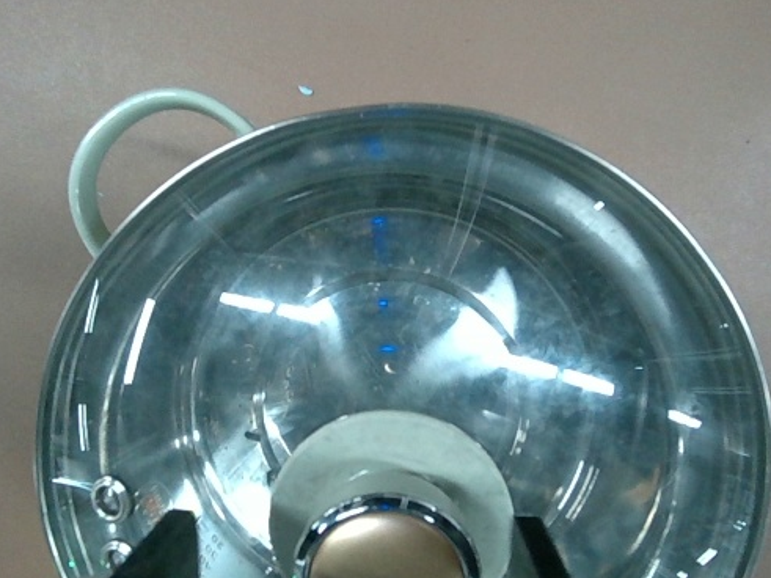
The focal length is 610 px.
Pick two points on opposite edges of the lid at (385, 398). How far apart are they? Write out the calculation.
Actual span ~ 23.1 cm
Endpoints: (40, 401), (766, 396)
Span in pixels = sqrt((766 - 40)**2 + (401 - 396)**2) = 726 px
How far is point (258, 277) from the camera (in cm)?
21.1
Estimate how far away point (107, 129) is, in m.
0.202
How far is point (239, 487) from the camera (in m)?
0.219
